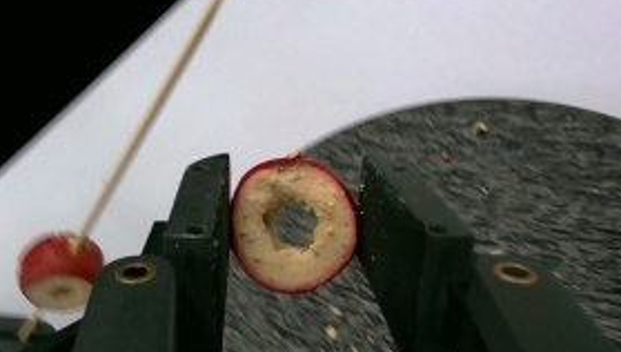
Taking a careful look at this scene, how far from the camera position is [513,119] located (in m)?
0.205

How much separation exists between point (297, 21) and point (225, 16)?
0.095m

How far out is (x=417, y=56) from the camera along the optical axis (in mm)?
286

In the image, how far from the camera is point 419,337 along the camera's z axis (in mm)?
80

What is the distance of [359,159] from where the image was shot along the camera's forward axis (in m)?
0.231

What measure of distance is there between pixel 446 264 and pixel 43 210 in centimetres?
36.2

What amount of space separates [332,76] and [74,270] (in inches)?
8.09

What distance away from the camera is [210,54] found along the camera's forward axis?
1.314ft

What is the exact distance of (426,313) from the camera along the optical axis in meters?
0.078

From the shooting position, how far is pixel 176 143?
0.338 metres

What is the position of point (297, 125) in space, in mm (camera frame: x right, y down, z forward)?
(-9, -30, 293)

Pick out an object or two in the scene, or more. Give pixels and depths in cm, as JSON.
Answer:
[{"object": "plate", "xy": [562, 221], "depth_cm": 18.0}]

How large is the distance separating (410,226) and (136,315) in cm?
4.4

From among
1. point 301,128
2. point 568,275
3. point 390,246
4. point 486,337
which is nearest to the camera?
point 486,337

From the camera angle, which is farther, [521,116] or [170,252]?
[521,116]

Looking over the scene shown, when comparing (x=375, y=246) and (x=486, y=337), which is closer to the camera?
(x=486, y=337)

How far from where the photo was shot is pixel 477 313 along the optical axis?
0.069m

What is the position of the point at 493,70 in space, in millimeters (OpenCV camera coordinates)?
(91, -54, 255)
